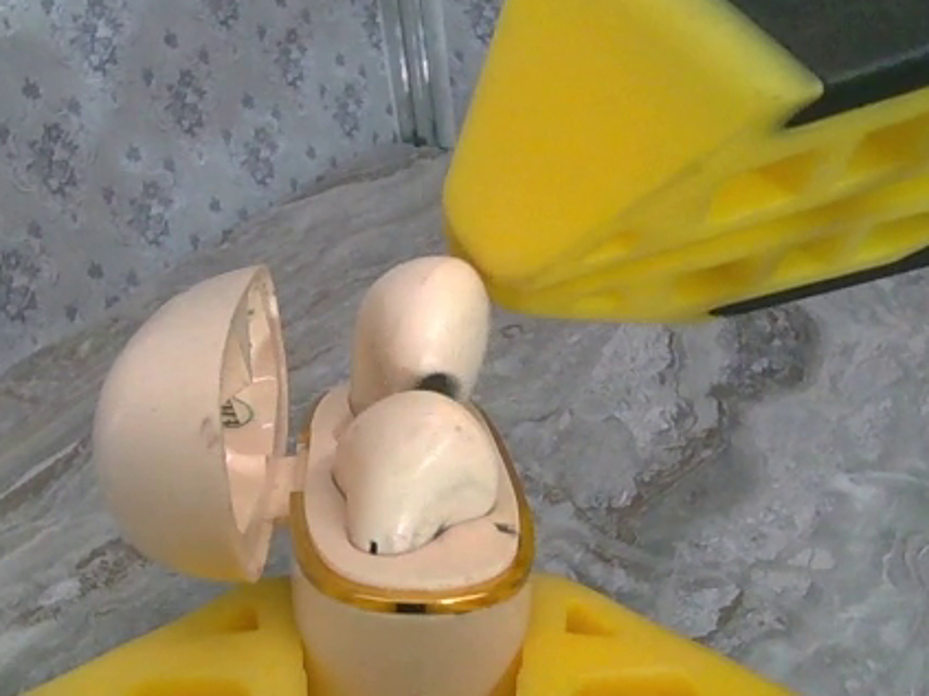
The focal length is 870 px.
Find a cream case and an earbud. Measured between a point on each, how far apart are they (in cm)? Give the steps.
Cream case: at (411, 633), depth ≈ 6.8 cm
Earbud: at (416, 468), depth ≈ 7.2 cm
Difference across the image ≈ 1.2 cm
Depth difference = 7.2 − 6.8 = 0.4 cm
Total distance = √(difference across the image² + depth difference²) = √(1.2² + 0.4²) = 1.3 cm
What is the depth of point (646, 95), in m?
0.079
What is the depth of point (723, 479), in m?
0.368
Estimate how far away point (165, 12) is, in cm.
61.0
